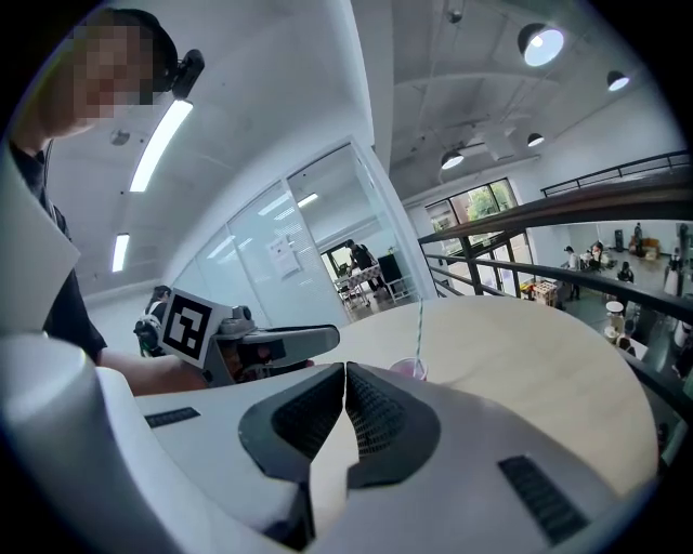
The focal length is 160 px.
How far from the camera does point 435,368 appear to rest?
302mm

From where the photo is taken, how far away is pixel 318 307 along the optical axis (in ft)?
6.624

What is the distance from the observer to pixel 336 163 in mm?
1882

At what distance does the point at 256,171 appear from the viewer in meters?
1.817

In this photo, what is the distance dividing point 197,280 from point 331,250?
3.567 metres

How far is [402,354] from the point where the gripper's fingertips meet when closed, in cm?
37.0

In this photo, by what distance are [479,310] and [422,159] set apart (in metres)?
5.166

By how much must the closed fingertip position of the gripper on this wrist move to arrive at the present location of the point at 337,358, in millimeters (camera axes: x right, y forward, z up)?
(-24, 421, -220)

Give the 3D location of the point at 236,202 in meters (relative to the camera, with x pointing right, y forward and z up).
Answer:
(-1.564, 1.949, 1.089)

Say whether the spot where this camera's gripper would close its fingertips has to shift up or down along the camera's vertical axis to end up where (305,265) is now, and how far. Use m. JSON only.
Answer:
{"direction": "up", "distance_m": 0.217}

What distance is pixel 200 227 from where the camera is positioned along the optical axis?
84.96 inches

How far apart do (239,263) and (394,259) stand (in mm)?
2475

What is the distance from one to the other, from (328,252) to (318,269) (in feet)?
10.632

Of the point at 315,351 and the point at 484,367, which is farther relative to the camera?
the point at 484,367

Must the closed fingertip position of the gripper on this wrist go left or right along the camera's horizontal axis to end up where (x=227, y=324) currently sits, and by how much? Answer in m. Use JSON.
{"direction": "left", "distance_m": 0.121}

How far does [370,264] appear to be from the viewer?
3583 millimetres

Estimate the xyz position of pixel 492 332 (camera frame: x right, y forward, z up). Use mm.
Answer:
(345, 301, -127)

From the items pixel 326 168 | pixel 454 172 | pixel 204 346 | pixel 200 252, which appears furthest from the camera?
pixel 454 172

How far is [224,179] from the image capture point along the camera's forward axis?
6.306 ft

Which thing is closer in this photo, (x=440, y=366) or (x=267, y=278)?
(x=440, y=366)

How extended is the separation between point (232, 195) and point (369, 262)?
2.861 metres

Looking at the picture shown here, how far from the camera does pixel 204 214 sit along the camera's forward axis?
6.901ft

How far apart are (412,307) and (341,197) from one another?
4.180 m

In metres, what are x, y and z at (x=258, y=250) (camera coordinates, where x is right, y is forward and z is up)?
(-1.182, 2.021, 0.386)

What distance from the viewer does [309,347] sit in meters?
0.163

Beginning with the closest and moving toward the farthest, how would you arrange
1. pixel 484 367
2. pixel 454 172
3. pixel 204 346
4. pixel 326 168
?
pixel 204 346, pixel 484 367, pixel 326 168, pixel 454 172

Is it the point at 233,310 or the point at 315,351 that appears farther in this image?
the point at 233,310
